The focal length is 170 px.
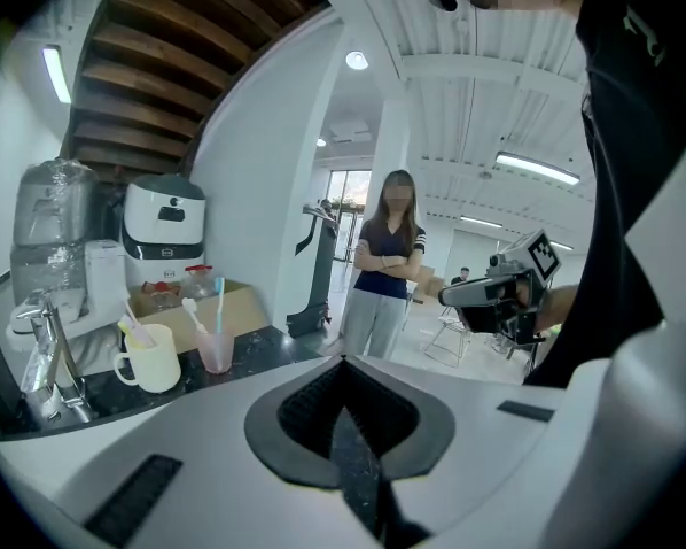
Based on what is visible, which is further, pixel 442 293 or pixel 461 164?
pixel 461 164

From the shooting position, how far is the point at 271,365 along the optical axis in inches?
13.47

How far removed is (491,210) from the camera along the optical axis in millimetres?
3578

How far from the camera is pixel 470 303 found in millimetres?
200

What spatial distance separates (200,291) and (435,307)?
15.540 ft

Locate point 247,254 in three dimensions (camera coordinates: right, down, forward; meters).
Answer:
(-0.535, -0.112, 0.892)

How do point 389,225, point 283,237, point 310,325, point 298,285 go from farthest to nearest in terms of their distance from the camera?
point 310,325 > point 298,285 > point 389,225 > point 283,237

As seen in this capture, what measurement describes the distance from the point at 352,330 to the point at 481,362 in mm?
2306

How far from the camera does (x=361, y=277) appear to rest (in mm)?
1029

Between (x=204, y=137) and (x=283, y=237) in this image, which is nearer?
(x=283, y=237)

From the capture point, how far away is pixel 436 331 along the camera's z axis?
2795 millimetres

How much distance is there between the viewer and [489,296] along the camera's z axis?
0.187m

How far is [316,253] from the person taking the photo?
137.5 centimetres

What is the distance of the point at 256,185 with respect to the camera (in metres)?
0.841

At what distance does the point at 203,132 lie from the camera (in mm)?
1373

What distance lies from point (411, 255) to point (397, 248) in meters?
0.084

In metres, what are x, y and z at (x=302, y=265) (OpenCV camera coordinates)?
(-0.306, -0.065, 1.282)

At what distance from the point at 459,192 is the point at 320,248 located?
12.925 feet

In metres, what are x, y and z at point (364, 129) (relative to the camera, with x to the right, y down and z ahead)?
(0.717, -4.761, 4.675)

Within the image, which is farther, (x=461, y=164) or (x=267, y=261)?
(x=461, y=164)

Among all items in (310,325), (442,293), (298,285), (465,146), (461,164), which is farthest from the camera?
(461,164)

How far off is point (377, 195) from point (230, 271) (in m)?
1.282

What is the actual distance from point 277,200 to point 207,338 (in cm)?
70.4
